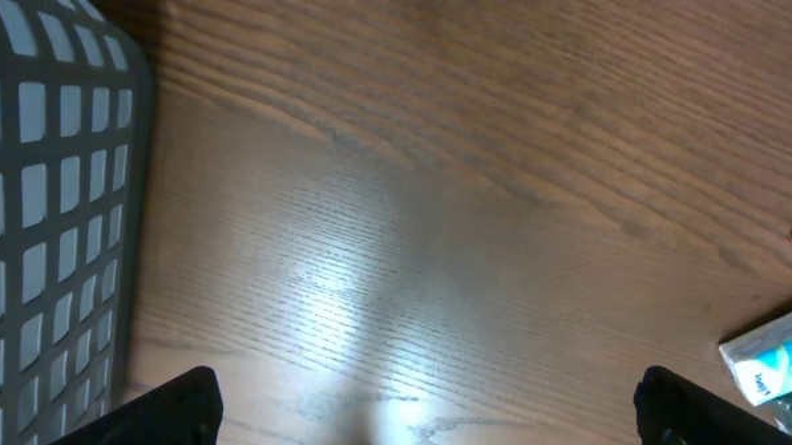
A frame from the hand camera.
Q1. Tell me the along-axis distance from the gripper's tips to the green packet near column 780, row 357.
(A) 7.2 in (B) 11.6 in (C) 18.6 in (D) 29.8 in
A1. (A)

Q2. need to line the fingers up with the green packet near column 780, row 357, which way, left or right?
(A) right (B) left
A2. (A)

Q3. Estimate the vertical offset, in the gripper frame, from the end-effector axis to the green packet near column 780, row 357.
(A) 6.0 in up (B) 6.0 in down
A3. (B)

